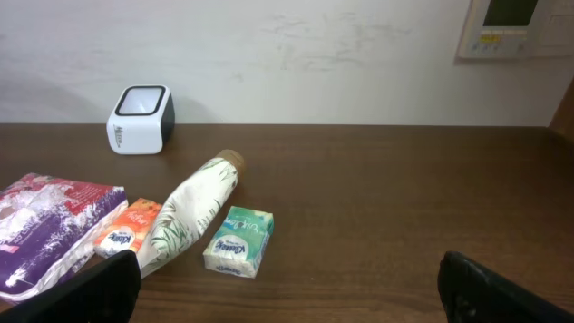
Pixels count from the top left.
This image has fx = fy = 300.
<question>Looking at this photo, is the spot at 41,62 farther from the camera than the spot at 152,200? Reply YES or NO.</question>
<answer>YES.</answer>
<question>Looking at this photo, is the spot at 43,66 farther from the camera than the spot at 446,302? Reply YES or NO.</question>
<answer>YES.</answer>
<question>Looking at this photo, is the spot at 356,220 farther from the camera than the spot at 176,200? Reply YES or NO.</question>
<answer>YES.</answer>
